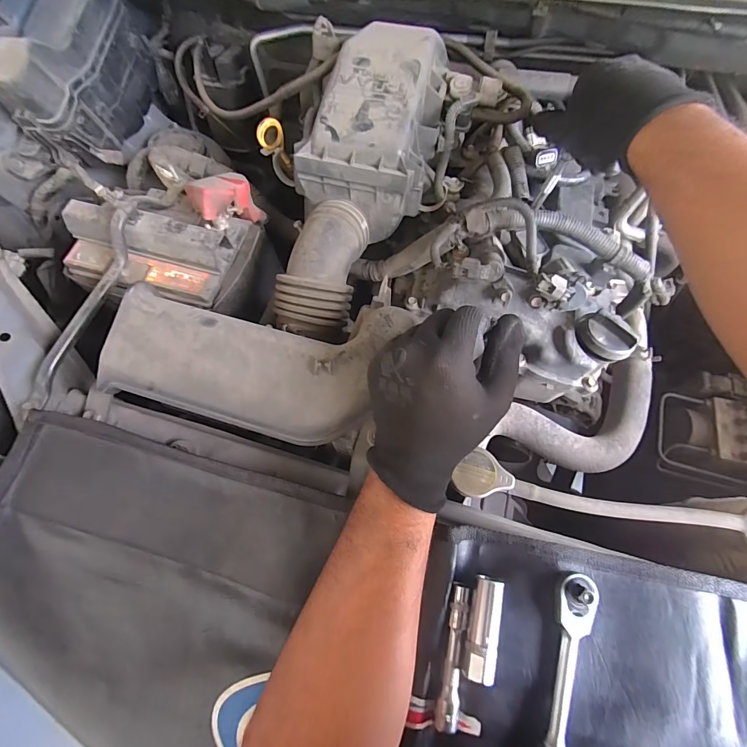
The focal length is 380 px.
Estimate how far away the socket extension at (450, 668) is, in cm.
28.3
